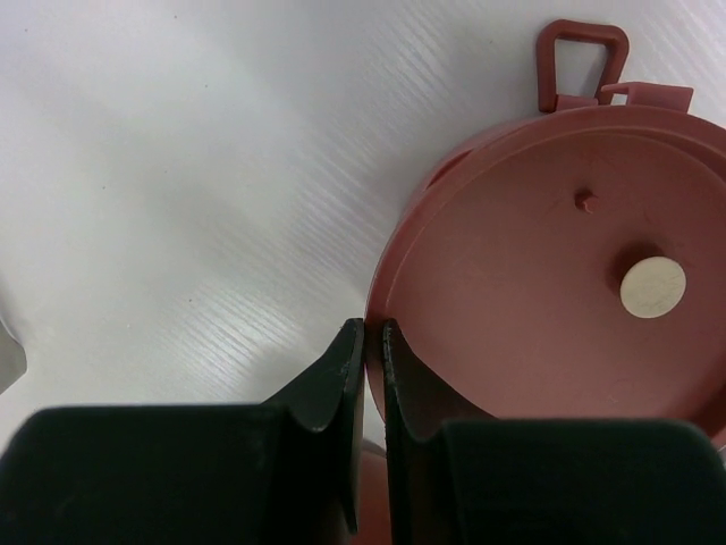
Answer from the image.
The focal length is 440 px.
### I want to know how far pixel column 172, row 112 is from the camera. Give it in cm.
19.0 centimeters

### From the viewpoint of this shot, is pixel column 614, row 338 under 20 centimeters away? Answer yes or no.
Yes

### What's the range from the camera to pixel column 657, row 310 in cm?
14.1 centimeters

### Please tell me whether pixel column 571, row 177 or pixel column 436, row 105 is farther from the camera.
Pixel column 436, row 105

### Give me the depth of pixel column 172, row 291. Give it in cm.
21.6 centimeters

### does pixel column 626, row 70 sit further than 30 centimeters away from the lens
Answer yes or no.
No

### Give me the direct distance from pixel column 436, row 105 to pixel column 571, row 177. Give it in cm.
8.2 centimeters

